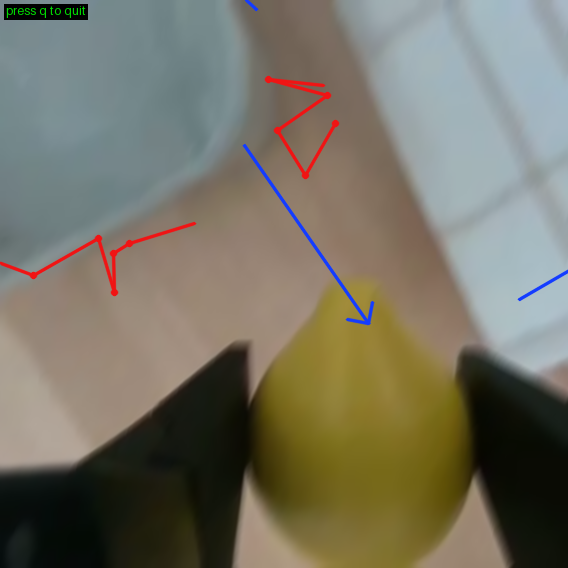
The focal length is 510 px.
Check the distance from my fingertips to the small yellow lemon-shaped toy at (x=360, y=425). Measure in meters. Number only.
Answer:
0.030
